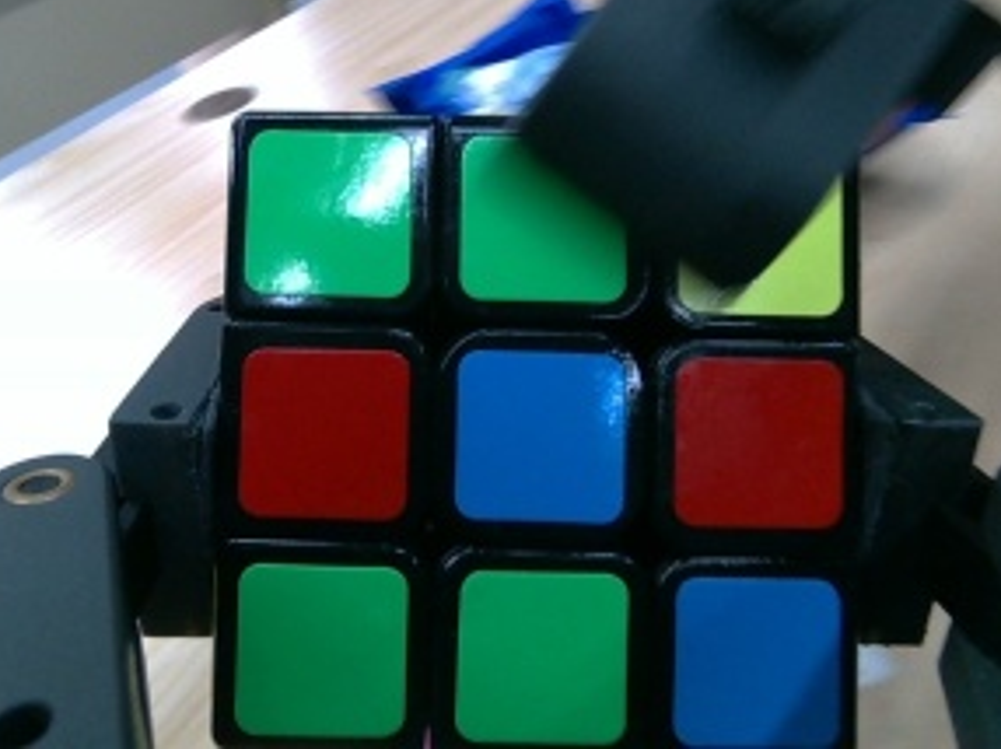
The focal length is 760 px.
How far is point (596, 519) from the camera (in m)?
0.071
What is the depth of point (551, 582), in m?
0.070
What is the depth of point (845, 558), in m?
0.069
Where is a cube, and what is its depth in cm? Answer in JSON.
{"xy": [537, 435], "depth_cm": 7.0}
